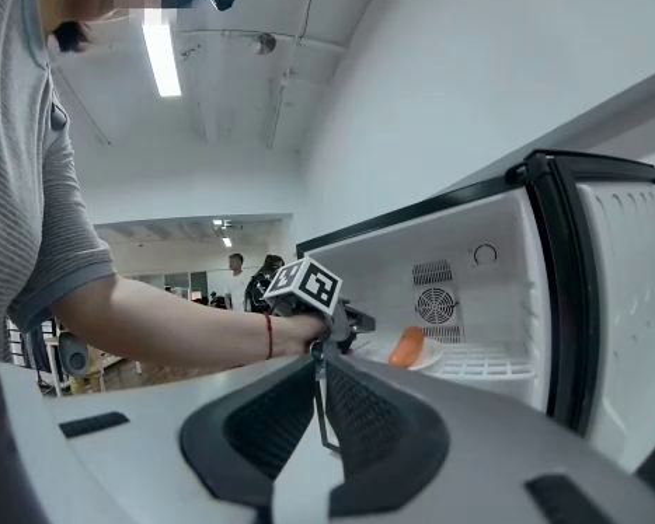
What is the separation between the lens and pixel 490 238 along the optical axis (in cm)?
37.7

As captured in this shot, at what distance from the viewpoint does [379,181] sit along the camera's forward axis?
53.06 inches

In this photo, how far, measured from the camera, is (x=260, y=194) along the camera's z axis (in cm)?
265.2

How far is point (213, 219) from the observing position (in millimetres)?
2475

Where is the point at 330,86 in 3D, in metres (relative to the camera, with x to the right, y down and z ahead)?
(0.051, -1.762, 1.757)

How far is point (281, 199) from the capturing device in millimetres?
2754

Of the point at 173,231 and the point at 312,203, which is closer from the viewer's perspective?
the point at 312,203

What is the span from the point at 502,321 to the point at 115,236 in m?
6.273

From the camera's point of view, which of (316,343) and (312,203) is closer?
(316,343)

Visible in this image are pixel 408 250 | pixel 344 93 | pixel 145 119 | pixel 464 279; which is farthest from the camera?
pixel 145 119

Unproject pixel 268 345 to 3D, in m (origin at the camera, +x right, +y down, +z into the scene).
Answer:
(-0.074, 0.107, 0.256)

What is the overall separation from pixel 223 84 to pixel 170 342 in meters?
2.594

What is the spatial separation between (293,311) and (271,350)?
0.197 ft

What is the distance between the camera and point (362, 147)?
145.9 centimetres

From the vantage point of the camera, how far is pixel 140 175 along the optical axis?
2.037 metres

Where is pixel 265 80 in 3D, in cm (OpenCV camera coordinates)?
(-62.8, -192.1, 176.3)

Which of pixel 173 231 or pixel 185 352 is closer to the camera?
pixel 185 352

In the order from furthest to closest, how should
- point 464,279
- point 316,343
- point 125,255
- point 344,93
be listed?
point 125,255 > point 344,93 > point 464,279 > point 316,343

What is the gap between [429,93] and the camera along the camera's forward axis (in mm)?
832

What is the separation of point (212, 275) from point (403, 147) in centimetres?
452.5

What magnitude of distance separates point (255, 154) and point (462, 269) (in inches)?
118.05

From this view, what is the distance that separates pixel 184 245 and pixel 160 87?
3.780 meters

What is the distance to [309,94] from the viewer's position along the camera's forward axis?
1.909m
